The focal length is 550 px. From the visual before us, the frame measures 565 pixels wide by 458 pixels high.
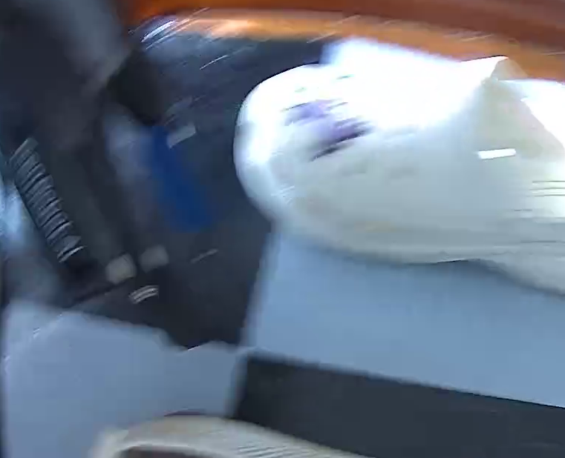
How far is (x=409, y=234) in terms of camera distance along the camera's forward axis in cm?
32.9

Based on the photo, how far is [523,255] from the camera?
316 millimetres

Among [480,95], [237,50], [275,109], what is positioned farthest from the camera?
[237,50]

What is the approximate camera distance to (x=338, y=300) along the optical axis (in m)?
0.36

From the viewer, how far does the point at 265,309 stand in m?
0.36

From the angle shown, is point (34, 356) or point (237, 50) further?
point (237, 50)

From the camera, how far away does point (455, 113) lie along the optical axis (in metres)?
0.30

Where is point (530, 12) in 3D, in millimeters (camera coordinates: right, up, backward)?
(207, 204, -430)

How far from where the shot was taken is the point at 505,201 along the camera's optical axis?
0.940 feet

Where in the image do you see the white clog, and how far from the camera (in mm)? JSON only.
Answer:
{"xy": [450, 185], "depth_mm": 301}

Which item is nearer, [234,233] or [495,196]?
[495,196]

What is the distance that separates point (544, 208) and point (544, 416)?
0.435 ft

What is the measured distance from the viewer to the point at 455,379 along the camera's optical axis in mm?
320

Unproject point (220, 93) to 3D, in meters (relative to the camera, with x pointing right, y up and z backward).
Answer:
(-0.055, 0.116, -0.460)

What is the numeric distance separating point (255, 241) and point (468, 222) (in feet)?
0.49

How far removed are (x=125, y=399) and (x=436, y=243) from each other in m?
0.22

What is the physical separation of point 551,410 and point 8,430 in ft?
1.22

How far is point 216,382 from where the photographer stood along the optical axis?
1.118 feet
